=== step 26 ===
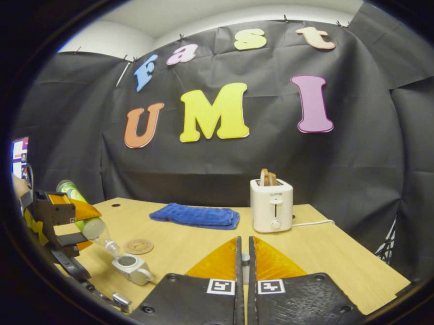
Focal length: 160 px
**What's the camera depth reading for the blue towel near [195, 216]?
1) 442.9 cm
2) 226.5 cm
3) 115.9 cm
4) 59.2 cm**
4

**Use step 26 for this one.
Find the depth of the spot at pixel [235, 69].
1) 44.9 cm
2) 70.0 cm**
2

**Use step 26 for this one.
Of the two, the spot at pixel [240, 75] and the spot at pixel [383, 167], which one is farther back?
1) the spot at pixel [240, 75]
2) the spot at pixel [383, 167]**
1

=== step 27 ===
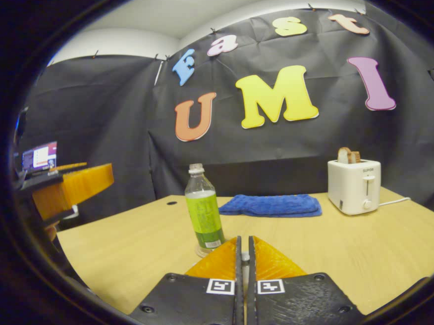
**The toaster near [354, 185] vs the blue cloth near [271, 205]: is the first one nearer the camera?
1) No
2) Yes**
2

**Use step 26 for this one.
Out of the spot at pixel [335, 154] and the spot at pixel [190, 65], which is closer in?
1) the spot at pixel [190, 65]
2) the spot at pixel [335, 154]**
2

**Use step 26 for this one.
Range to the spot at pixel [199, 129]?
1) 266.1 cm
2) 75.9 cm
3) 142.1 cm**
2

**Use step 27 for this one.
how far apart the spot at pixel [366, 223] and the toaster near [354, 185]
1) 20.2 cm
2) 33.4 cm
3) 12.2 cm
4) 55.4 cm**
3

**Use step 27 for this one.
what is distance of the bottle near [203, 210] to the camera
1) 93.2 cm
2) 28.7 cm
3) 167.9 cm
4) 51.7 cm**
2

